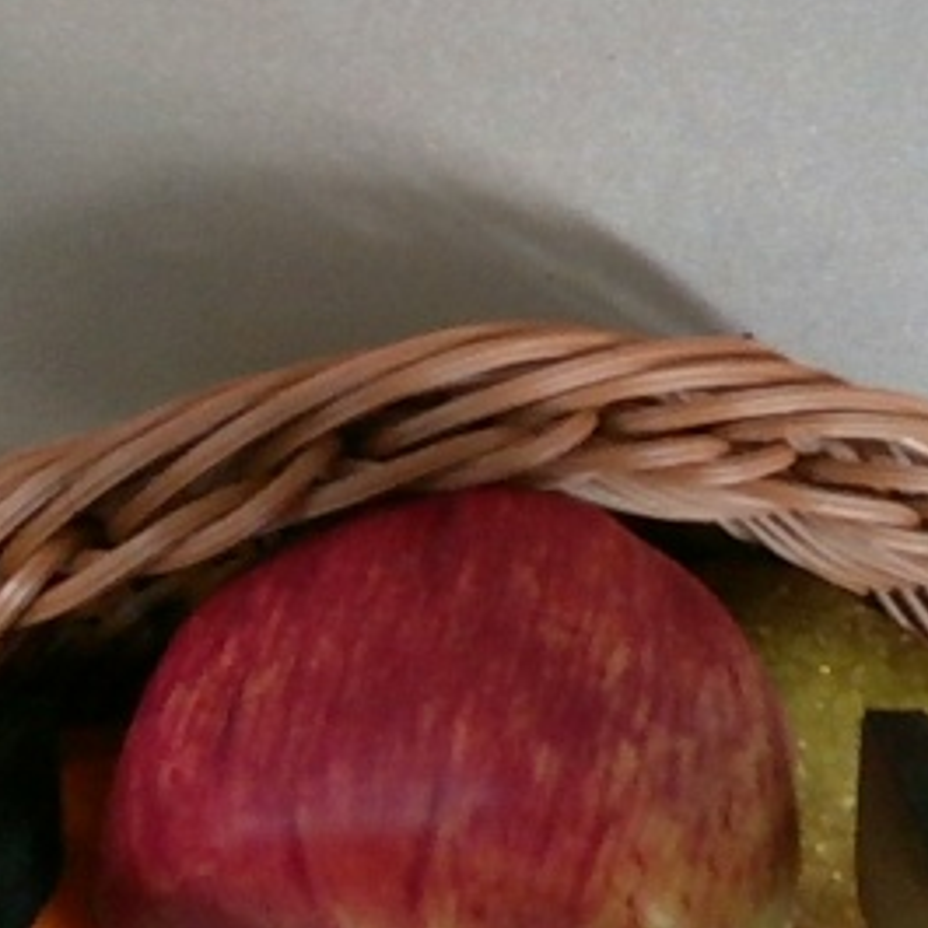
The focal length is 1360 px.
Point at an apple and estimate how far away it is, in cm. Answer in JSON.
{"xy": [453, 835], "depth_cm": 11.5}
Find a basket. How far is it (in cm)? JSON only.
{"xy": [50, 558], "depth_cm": 13.9}
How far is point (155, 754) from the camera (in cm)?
12.6
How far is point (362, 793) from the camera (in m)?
0.117
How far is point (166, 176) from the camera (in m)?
0.196
